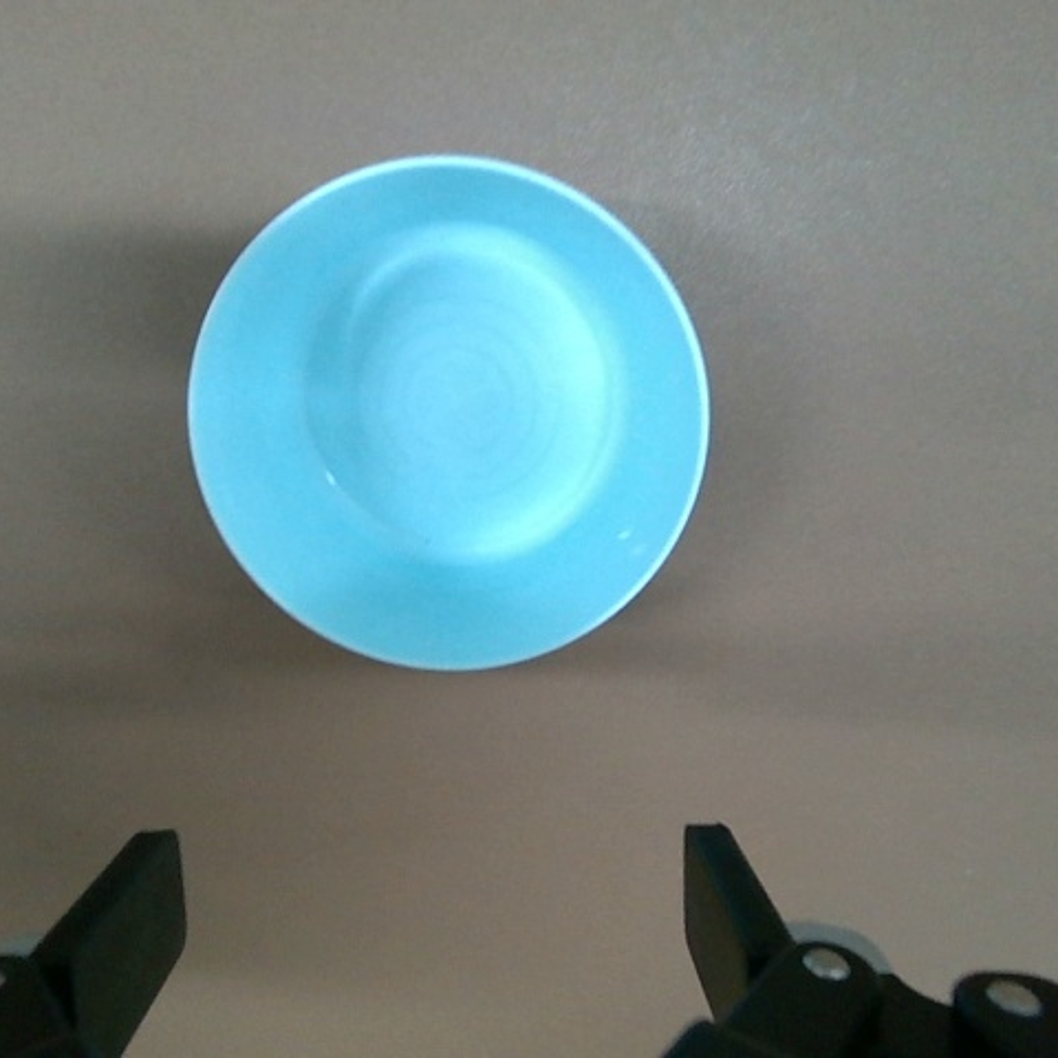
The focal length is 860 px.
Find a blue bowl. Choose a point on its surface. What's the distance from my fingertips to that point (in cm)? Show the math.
Where the fingertips would meet: pixel (434, 843), depth ≈ 16.4 cm
Blue bowl: pixel (452, 413), depth ≈ 23.6 cm
Forward = object depth − fingertip depth = 23.6 − 16.4 = 7.2 cm
Right of the fingertips ≈ 0.0 cm
Down from the fingertips ≈ -9.3 cm
Total distance = √(forward² + right² + down²) = √(7.2² + 0.0² + (-9.3)²) = 11.8 cm
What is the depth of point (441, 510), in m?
0.244
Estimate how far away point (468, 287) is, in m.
0.225
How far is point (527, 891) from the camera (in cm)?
29.0
